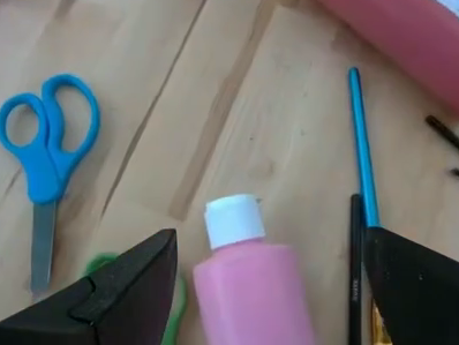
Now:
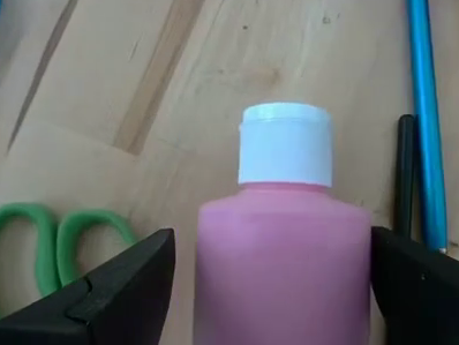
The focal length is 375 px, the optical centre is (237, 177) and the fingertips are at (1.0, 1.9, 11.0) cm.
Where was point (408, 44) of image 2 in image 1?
[355, 147]
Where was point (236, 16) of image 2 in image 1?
[246, 131]
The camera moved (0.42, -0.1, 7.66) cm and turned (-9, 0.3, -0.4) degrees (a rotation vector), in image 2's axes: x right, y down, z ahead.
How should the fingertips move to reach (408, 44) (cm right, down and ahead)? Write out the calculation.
In image 1: (355, 147)
Lens distortion: small
Corrected for the turn = (355, 147) rotated by (9, -0.3, 0.4) degrees = (356, 87)
Shift in x = 356 - 408 = -52 px
Pixels from centre = 356 - 237 = 119 px
Depth = (focal length * move right - pixels from centre * move ahead) / shift = (375 * 0.42 - 119 * 7.66) / (-52) = (157.5 - 911.54) / (-52) = -754.04 / (-52) = 14.5 cm
Right of the camera = (x - centre x) * depth / focal length = (408 - 237) * 14.5 / 375 = 6.6 cm
Down from the camera = (y - centre y) * depth / focal length = (44 - 177) * 14.5 / 375 = -5.1 cm
Offset = (right, down, depth) - fingertips = (6.6, -5.1, 14.5) - (1.0, 1.9, 11.0) = (5.6, -7.0, 3.5) cm
Between the fingers? no
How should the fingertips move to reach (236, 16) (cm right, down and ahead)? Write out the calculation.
In image 1: (246, 131)
Lens distortion: small
Corrected for the turn = (246, 131) rotated by (9, -0.3, 0.4) degrees = (245, 70)
Shift in y = 70 - 16 = 54 px
Pixels from centre = 70 - 177 = -107 px
Depth = (focal length * move down - pixels from centre * move ahead) / shift = (375 * (-0.1) - (-107) * 7.66) / 54 = (-37.5 - (-819.62)) / 54 = 782.12 / 54 = 14.5 cm
Right of the camera = (x - centre x) * depth / focal length = (236 - 237) * 14.5 / 375 = 0.0 cm
Down from the camera = (y - centre y) * depth / focal length = (16 - 177) * 14.5 / 375 = -6.2 cm
Offset = (right, down, depth) - fingertips = (0.0, -6.2, 14.5) - (1.0, 1.9, 11.0) = (-1.0, -8.1, 3.5) cm
Between the fingers? no
